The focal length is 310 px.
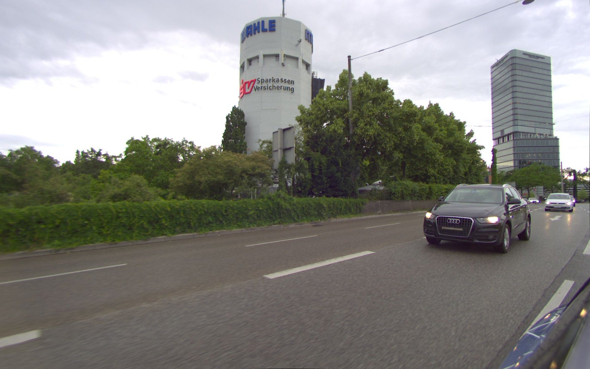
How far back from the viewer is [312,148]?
19.7 m

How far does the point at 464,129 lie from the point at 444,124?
12.2ft

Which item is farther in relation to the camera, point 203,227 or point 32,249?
point 203,227

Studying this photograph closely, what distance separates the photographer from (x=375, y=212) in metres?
19.7

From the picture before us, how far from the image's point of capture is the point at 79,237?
893 centimetres

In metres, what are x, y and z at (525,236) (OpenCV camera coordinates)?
(6.80, 1.55, 8.85)

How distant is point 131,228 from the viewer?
32.9 feet

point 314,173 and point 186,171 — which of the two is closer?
point 186,171

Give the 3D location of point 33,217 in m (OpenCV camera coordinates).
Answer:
(-7.12, 0.98, 8.45)

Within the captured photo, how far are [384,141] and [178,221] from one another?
15.7m

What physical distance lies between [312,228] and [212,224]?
13.0 feet

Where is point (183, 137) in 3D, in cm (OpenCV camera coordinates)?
(-1703, -658, 4838)

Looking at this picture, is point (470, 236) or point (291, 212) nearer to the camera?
point (470, 236)

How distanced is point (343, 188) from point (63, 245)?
47.9ft

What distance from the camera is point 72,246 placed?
27.9 ft

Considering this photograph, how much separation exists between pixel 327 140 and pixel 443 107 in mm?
27732

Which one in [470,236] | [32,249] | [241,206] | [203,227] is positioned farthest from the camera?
[241,206]

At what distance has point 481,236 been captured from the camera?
6.85m

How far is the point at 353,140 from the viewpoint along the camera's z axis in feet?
72.9

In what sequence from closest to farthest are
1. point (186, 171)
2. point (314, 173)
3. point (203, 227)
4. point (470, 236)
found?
point (470, 236) < point (203, 227) < point (186, 171) < point (314, 173)

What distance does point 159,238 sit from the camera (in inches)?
396

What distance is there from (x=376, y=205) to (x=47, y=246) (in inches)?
680

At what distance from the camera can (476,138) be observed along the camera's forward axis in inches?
1791
